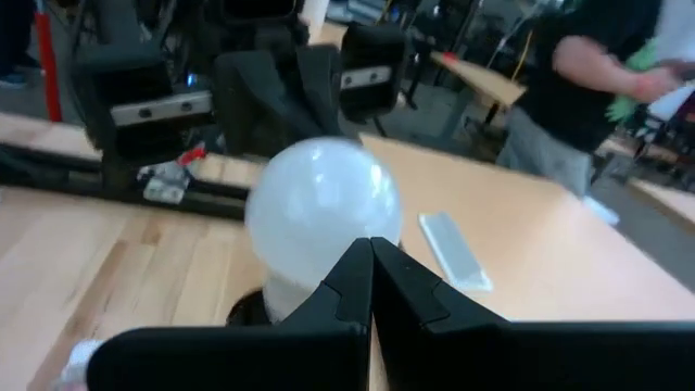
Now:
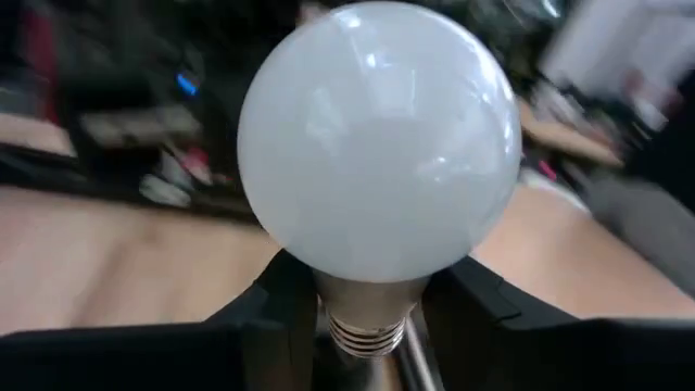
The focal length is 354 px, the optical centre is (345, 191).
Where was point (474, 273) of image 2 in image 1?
on the gripper
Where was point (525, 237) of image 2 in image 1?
[510, 219]
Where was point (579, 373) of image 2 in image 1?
on the gripper
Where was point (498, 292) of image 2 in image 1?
on the gripper
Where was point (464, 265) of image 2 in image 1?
on the gripper
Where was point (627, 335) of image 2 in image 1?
on the gripper
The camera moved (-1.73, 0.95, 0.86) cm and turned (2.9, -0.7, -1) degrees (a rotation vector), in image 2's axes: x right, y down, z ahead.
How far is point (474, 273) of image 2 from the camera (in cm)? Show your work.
Match in image 1: it moves with the camera, so can't triangulate
Depth by eye ~ 7.9 cm
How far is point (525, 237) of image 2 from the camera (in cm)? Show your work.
Match in image 1: (510, 219)
Lens distortion: small
Without the rotation = (510, 219) rotated by (-2.9, 0.7, 1) degrees = (516, 240)
Disparity in x = 516 - 525 = -9 px, too small to triangulate
Depth by eye ~ 80.4 cm
